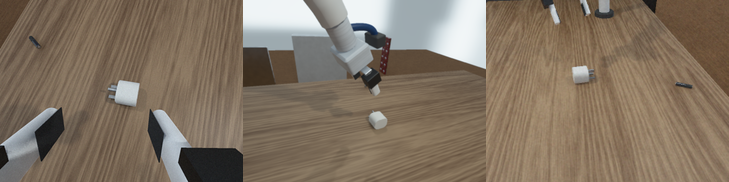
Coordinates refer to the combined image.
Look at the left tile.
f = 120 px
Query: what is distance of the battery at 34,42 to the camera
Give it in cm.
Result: Roughly 32.3 cm from the viewpoint.
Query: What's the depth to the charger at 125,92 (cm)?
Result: The camera is 23.0 cm from the charger at 125,92.
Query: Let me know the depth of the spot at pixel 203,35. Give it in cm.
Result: About 28.5 cm.
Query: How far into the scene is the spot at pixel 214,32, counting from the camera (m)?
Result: I'd estimate 0.283 m.
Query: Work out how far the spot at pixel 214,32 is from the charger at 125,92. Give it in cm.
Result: I'd say 25.3 cm.
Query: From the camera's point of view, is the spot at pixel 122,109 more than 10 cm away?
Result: Yes
